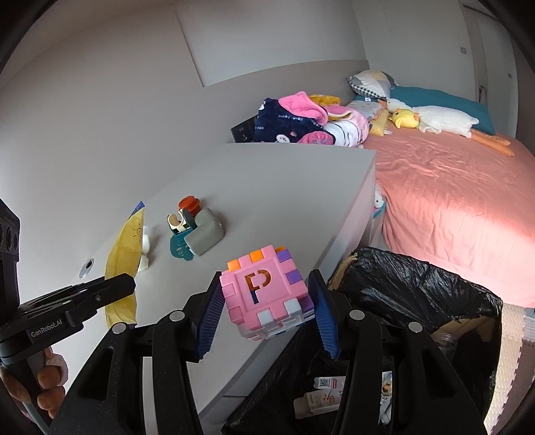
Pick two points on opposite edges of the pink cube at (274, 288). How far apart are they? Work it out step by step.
Actual size ≈ 3.9 cm
Endpoints: (227, 309), (302, 277)
Size in pixels = √((302 − 227)² + (309 − 277)²) = 82 px
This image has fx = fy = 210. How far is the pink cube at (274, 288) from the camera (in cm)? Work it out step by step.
Depth = focal length × actual size ÷ size in pixels = 210 × 3.9 ÷ 82 = 10.0 cm
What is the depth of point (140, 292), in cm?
26.5
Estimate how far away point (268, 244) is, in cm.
27.1
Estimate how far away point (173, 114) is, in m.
0.489
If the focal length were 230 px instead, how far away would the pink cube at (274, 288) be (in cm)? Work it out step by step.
Depth = focal length × actual size ÷ size in pixels = 230 × 3.9 ÷ 82 = 10.9 cm
